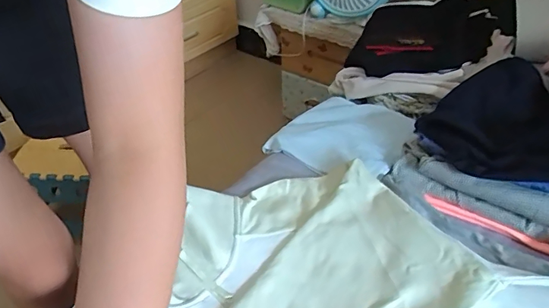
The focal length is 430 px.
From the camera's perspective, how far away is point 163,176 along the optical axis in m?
0.266

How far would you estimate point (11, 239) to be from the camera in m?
0.470

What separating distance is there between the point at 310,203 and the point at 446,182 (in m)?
0.177

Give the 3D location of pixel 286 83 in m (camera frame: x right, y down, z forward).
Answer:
(0.037, -0.232, 1.396)

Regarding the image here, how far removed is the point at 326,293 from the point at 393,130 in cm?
30.8

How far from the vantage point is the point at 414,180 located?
60.3 centimetres

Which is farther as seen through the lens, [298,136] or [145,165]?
[298,136]

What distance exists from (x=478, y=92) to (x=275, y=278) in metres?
0.409

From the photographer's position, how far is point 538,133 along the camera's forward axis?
1.878ft

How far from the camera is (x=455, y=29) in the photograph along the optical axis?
2.619 feet

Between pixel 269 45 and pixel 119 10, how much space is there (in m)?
1.088

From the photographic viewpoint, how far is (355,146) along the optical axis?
0.675m

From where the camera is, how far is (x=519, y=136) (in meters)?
0.585

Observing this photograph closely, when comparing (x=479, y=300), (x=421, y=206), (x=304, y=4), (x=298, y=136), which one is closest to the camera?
(x=479, y=300)

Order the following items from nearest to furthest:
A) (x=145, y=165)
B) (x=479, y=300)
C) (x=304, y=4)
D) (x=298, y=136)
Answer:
(x=145, y=165) → (x=479, y=300) → (x=298, y=136) → (x=304, y=4)

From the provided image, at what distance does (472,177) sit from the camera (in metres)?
0.551

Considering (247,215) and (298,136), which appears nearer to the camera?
(247,215)

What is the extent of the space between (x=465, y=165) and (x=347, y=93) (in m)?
0.291

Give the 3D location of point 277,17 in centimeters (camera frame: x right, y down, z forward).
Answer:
(0.7, -37.8, 117.9)

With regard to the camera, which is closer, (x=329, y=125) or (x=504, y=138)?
(x=504, y=138)

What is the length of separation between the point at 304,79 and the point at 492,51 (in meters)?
0.625

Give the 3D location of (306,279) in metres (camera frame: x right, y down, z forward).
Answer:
(0.035, 0.141, 0.507)

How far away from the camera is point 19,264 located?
475 mm
